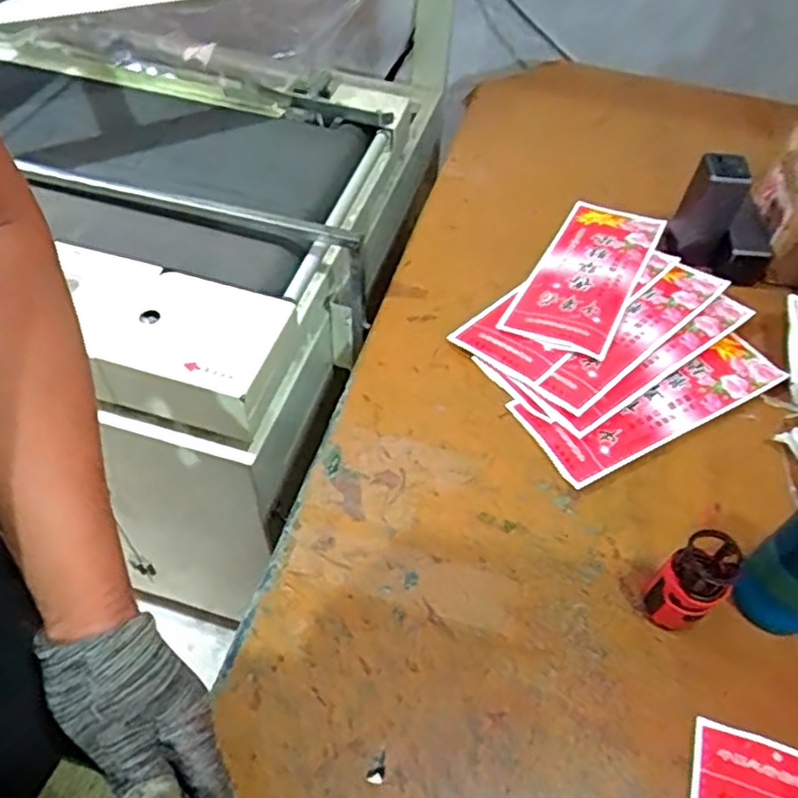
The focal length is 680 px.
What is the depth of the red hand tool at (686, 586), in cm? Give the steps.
Opposite edges: (651, 623), (734, 540)
Actual size parallel to the image plane ~ 9.4 cm
Apparent size = sqrt((734 - 651)**2 + (623 - 540)**2) = 117 px
Depth = focal length * actual size / apparent size = 680 * 9.4 / 117 = 54.6 cm
